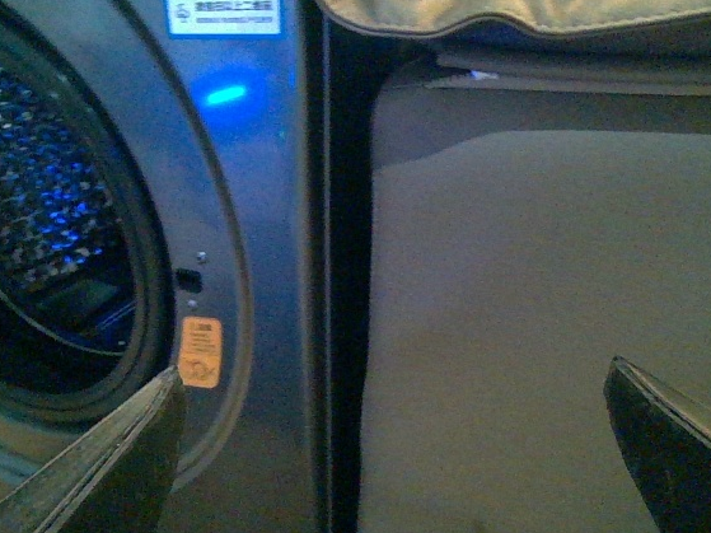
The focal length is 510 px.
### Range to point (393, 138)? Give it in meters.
0.271 m

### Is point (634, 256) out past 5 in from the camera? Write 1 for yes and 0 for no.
1

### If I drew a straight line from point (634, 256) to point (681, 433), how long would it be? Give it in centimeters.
19.6 cm

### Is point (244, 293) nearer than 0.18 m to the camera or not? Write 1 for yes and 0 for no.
0

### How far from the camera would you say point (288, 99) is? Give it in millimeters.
258 mm

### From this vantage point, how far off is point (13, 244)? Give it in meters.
0.574 m

